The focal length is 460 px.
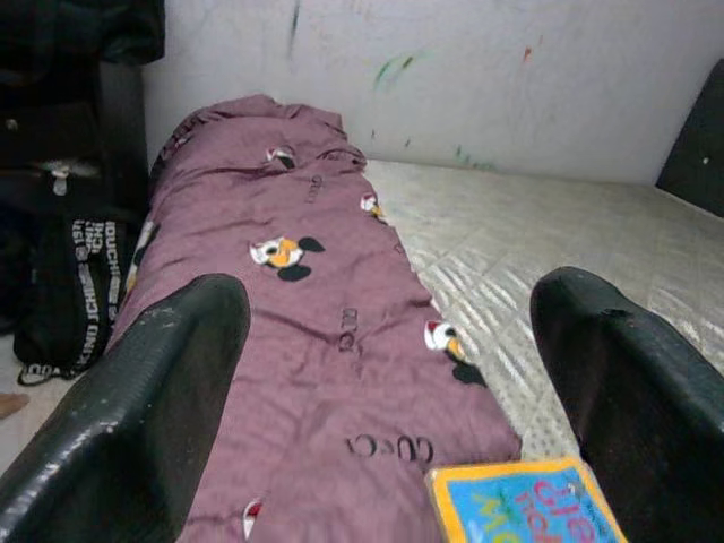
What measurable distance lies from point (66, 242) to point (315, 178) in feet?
1.859

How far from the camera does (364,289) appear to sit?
73.4 centimetres

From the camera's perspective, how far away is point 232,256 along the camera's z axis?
0.768m

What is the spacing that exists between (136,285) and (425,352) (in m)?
0.457

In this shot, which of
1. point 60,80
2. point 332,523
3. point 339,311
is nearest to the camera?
point 332,523

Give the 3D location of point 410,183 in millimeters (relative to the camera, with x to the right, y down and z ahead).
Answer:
(125, -246, 1317)

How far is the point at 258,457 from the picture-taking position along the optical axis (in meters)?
0.437

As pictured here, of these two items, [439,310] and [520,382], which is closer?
[520,382]

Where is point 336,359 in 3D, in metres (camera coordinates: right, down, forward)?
(-0.038, 0.115, 0.594)

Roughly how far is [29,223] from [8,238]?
56 millimetres

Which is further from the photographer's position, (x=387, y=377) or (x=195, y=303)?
(x=387, y=377)

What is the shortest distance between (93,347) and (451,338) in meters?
0.803

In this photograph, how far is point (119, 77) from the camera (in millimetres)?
1012

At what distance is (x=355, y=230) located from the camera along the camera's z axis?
920 mm

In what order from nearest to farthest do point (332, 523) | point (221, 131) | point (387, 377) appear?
1. point (332, 523)
2. point (387, 377)
3. point (221, 131)

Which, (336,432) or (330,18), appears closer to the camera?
(336,432)

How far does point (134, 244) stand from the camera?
1.059 metres

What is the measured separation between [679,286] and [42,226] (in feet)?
4.573

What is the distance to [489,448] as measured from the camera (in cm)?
46.7

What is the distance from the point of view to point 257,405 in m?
0.492

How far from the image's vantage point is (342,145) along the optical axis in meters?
1.284

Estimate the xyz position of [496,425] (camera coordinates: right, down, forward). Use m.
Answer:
(0.147, 0.178, 0.521)

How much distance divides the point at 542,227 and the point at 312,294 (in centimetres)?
73.0
